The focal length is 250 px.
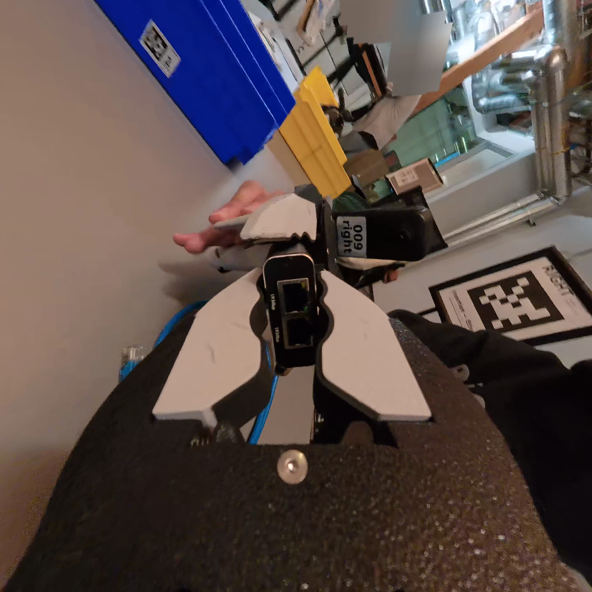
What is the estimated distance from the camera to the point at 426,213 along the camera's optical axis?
0.656ft

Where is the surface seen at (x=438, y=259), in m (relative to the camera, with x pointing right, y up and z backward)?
(2.071, 0.529, -3.689)

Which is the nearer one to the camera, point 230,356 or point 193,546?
point 193,546

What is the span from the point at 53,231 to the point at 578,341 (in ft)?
10.61

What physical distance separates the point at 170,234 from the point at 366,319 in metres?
0.23

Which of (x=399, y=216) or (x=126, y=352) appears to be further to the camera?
(x=399, y=216)

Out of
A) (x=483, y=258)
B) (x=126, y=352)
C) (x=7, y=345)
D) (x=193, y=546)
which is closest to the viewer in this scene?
(x=193, y=546)

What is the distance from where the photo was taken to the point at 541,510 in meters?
0.25

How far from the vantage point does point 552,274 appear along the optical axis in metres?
0.65

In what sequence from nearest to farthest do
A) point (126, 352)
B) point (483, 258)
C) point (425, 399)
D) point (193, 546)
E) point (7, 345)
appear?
1. point (193, 546)
2. point (425, 399)
3. point (7, 345)
4. point (126, 352)
5. point (483, 258)

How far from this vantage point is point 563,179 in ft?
9.56

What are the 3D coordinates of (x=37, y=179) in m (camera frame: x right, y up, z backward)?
(-0.180, 0.081, -0.173)

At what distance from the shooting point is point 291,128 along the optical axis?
67.3 centimetres

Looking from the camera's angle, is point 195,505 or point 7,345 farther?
point 7,345

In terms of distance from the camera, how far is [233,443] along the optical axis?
5.3cm

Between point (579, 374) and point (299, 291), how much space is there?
0.41 m

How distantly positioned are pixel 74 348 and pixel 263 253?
0.445 ft

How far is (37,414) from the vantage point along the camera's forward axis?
0.13 metres

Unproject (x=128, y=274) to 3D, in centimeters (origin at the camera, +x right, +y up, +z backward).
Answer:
(-13.5, 1.7, -20.3)

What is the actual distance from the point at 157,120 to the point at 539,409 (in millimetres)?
562

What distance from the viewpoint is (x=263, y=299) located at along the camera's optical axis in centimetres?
10.7

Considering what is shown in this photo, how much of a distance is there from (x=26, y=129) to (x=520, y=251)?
4.16m

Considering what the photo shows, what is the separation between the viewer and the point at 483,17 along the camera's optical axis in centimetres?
334.7
